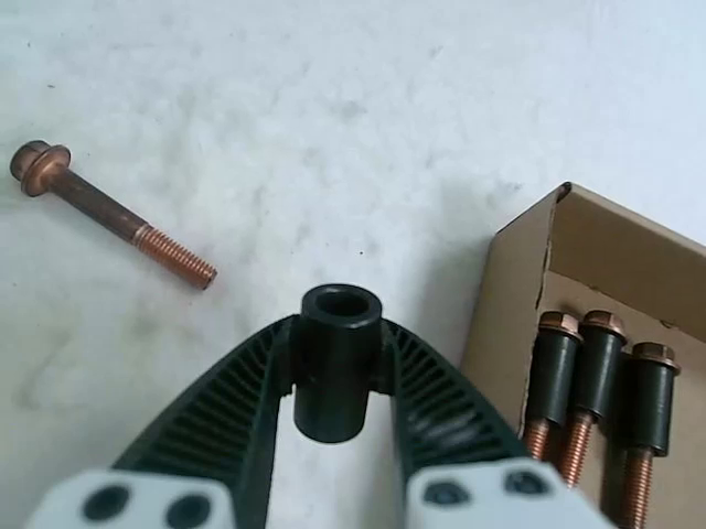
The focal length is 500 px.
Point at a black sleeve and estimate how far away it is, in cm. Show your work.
Pixel: (334, 386)
Edges: (333, 443), (339, 285)
Apparent size = sqrt((339 - 333)^2 + (443 - 285)^2) = 158 px
Physical size ≈ 4.3 cm
Depth = focal length * physical size / apparent size = 500 * 4.3 / 158 = 13.6 cm
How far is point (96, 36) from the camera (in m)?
0.219
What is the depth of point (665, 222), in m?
0.275
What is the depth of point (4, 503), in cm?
14.8
